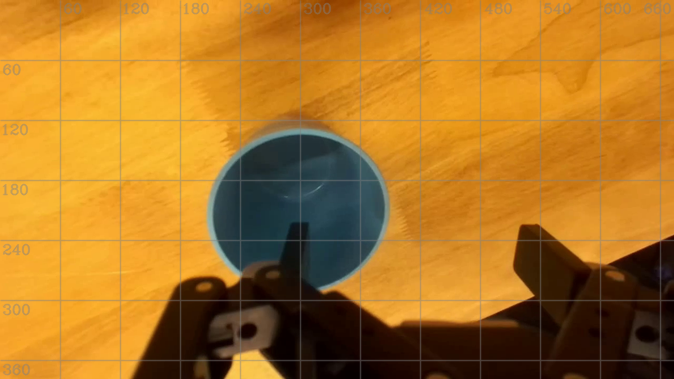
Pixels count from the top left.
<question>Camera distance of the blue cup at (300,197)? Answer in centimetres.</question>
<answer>25</answer>
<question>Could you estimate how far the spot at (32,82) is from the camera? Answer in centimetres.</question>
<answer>20</answer>
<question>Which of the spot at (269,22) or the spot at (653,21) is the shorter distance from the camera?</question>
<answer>spot at (269,22)</answer>
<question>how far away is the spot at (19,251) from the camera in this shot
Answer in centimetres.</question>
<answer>24</answer>
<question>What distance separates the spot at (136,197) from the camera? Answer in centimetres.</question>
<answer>24</answer>
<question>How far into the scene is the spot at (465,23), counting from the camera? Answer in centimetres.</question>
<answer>22</answer>
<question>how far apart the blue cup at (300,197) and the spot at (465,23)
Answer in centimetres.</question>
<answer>14</answer>
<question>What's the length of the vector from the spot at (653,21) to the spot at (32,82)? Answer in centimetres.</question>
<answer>36</answer>
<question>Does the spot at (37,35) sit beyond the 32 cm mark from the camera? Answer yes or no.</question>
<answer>No.</answer>
